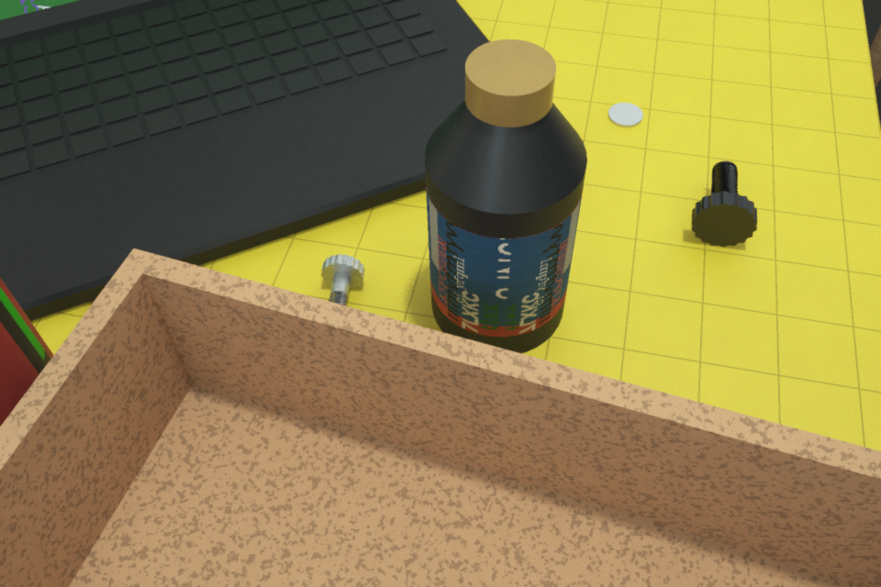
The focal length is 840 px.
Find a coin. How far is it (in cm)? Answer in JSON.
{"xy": [625, 115], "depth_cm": 45.0}
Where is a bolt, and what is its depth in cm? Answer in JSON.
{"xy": [342, 276], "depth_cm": 37.1}
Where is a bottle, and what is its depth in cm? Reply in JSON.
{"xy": [504, 201], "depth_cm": 28.8}
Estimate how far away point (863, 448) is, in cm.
24.7
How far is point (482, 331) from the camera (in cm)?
34.6
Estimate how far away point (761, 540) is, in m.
0.293
